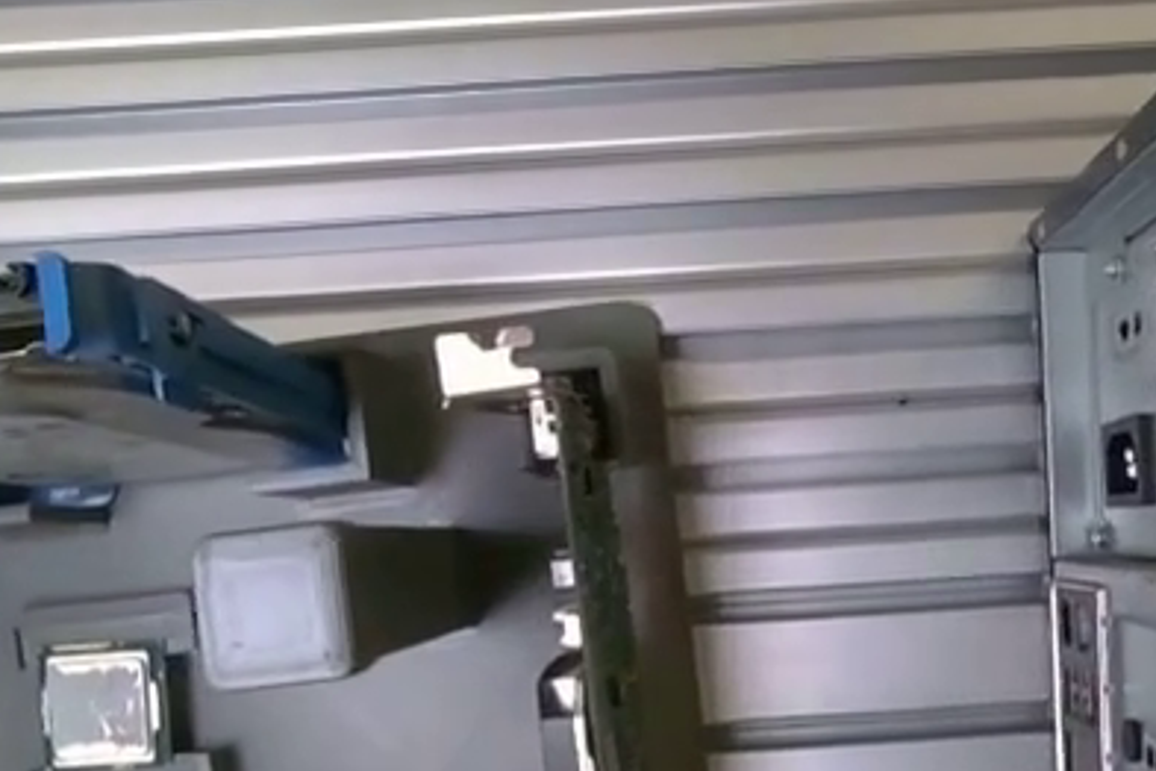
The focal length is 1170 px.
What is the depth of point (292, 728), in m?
0.35
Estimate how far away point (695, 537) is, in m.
0.35
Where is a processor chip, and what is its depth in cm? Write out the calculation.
Pixel: (101, 704)
Opposite edges: (98, 648), (104, 766)
Span in the image = sqrt((104 - 98)^2 + (766 - 648)^2) = 118 px
Physical span ≈ 3.4 cm
Depth = focal length * physical span / span in the image = 1170 * 3.4 / 118 = 33.7 cm
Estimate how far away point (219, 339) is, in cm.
24.2
